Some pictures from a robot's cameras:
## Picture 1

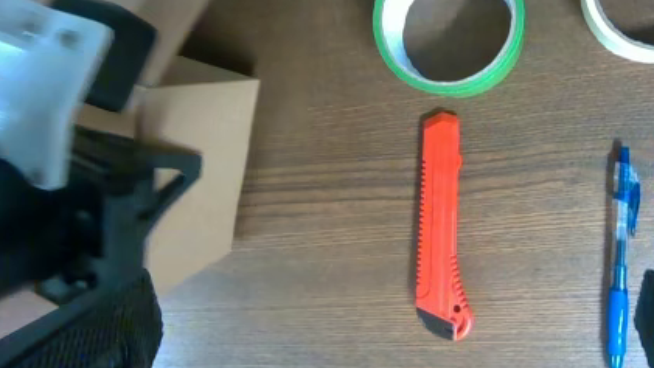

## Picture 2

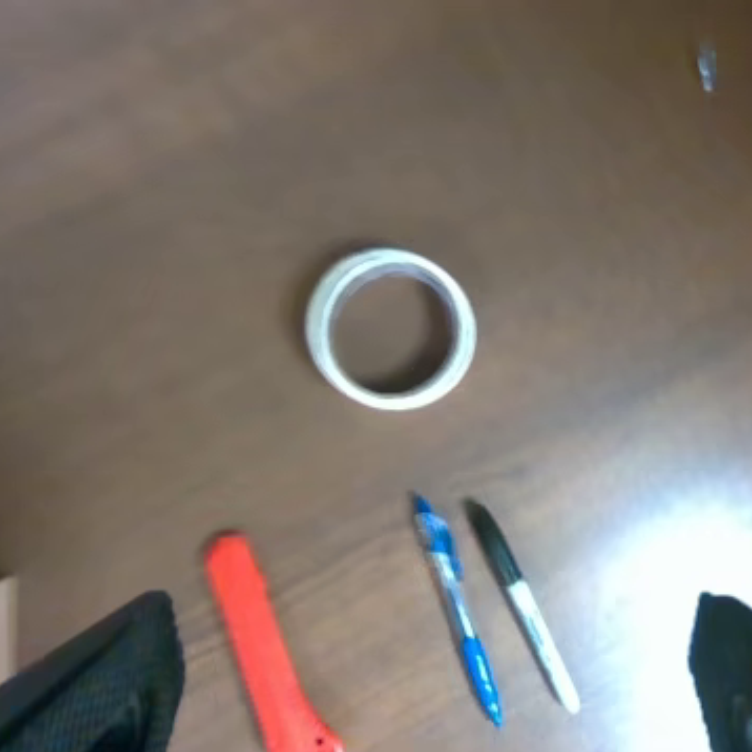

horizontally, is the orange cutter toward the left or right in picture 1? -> right
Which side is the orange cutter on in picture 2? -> left
